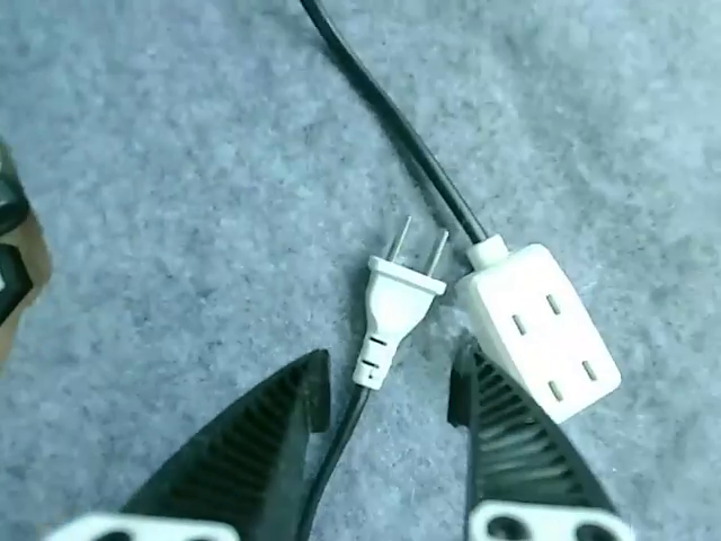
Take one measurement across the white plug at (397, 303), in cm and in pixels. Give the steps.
Physical span ~ 1.9 cm
Opposite edges: (365, 299), (429, 308)
Span in the image = sqrt((429 - 365)**2 + (308 - 299)**2) = 65 px
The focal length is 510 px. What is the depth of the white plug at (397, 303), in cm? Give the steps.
Depth = focal length * physical span / span in the image = 510 * 1.9 / 65 = 14.9 cm
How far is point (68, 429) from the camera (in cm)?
14.4
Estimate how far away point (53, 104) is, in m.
0.148
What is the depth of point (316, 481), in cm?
15.1
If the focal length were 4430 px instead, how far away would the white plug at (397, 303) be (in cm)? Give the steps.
Depth = focal length * physical span / span in the image = 4430 * 1.9 / 65 = 129.5 cm
